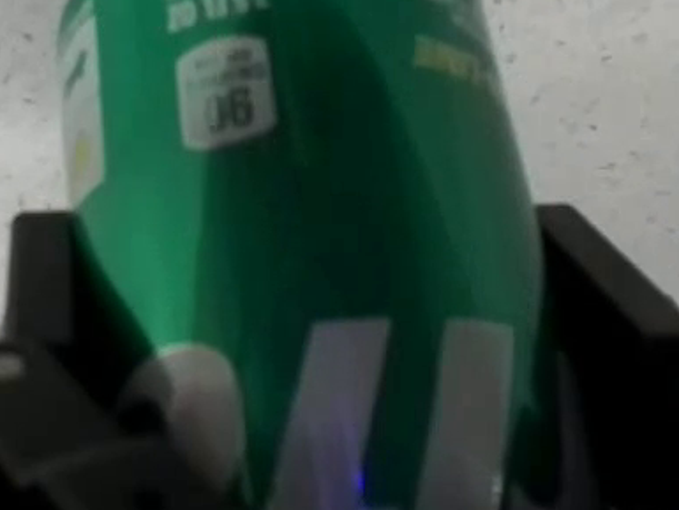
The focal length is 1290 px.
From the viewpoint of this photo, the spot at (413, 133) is 0.141 m away.
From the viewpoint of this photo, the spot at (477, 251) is 0.138 m away.
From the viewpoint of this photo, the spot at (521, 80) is 0.330 m away.
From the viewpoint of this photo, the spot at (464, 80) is 0.151 m away.
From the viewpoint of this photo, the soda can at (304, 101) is 0.139 m away.
